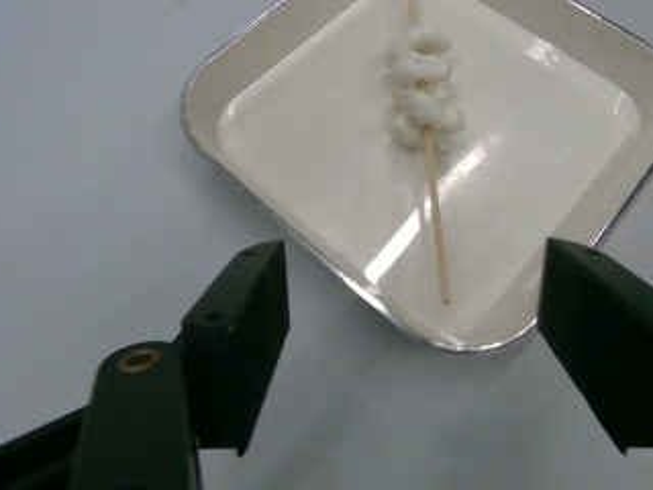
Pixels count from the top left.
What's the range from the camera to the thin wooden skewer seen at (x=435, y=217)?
160 millimeters
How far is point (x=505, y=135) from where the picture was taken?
170 millimeters
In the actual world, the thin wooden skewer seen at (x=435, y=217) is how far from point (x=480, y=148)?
36 millimeters
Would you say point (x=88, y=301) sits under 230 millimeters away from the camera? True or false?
true
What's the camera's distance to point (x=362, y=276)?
153 millimeters
